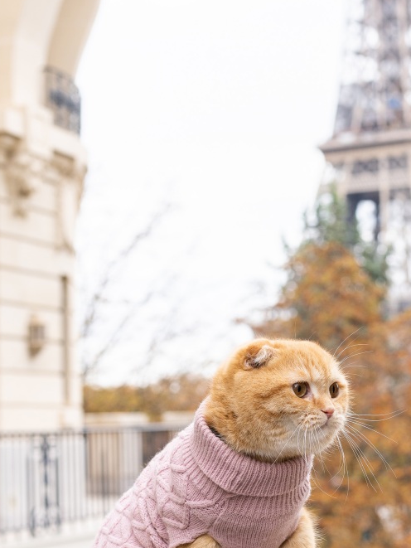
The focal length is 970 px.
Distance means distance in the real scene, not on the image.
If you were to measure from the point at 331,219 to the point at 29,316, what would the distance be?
1736 cm

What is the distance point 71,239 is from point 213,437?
1152 cm

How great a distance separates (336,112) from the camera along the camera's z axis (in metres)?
44.5

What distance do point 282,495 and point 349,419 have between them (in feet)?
0.96

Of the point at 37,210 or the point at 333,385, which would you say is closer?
the point at 333,385

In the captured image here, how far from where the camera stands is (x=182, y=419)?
16453mm

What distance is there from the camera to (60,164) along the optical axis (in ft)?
45.7

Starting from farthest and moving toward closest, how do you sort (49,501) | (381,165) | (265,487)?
(381,165)
(49,501)
(265,487)

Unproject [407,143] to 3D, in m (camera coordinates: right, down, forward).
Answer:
(8.62, -5.56, 41.14)

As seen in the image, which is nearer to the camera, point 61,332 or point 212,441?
point 212,441

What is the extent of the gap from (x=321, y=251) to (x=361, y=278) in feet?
4.03

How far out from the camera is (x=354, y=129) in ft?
142

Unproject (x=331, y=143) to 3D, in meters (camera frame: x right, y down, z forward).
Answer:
(5.37, -5.60, 41.29)

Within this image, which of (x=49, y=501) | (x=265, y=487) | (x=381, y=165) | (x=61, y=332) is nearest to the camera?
(x=265, y=487)

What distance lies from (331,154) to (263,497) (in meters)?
39.7

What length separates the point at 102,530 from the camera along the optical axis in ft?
10.5

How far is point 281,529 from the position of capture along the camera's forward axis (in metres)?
2.85

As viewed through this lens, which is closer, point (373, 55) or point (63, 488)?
point (63, 488)

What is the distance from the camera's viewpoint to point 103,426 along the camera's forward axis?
49.7ft

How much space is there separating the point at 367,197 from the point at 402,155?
2.57 meters

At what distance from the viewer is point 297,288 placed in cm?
2119

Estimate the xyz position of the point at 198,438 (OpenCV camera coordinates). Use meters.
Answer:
(-0.02, 0.49, 2.88)

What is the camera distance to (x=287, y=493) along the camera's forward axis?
110 inches
